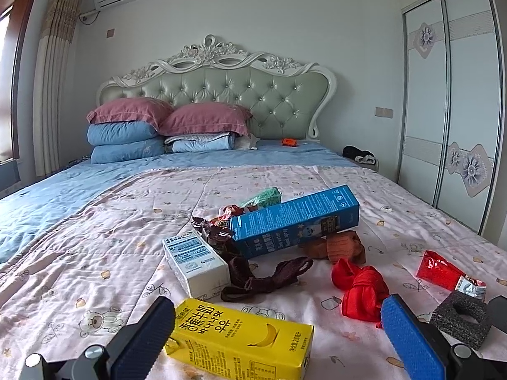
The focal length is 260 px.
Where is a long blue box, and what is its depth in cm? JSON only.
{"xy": [294, 221], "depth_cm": 33.4}
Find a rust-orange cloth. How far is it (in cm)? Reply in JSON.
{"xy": [338, 246], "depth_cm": 33.9}
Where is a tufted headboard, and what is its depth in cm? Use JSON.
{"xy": [285, 94], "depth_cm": 191.4}
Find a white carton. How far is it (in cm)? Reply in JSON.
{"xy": [202, 272], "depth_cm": 26.6}
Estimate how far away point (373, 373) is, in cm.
17.9
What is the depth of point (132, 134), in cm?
143.6
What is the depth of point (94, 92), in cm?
171.5
